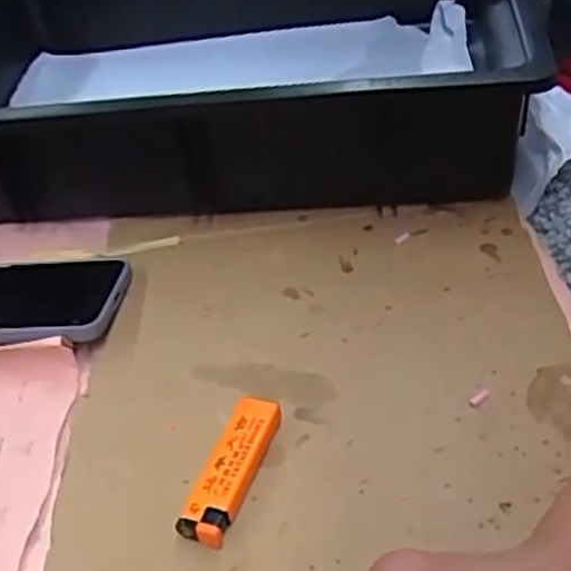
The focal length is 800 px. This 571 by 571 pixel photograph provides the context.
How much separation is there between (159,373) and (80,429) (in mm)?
55

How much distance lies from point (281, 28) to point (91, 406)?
457 mm

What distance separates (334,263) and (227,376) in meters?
0.11

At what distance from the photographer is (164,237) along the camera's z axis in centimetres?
55.3

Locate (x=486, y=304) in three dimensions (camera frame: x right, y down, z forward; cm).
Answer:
(12.0, 1.1, 47.7)

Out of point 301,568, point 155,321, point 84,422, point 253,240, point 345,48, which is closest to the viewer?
point 301,568

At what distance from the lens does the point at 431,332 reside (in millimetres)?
458

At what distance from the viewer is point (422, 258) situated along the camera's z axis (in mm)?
504

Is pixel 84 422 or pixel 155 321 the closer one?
pixel 84 422

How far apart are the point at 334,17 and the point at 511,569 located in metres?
0.60

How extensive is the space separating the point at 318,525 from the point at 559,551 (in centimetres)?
12.9

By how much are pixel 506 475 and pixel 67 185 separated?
1.123 feet

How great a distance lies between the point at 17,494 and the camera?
404 mm

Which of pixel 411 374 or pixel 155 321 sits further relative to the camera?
pixel 155 321

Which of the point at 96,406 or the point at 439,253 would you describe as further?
the point at 439,253

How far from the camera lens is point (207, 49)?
773 mm

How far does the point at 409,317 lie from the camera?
471 mm

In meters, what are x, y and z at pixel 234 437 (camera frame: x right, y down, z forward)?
(-0.026, 0.076, 0.399)

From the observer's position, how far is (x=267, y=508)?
0.38m

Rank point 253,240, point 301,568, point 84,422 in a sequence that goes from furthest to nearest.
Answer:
point 253,240 → point 84,422 → point 301,568

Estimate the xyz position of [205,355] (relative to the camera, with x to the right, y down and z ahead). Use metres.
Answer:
(-0.046, 0.041, 0.465)

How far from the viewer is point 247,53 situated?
0.79 meters

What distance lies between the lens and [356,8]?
0.73 meters
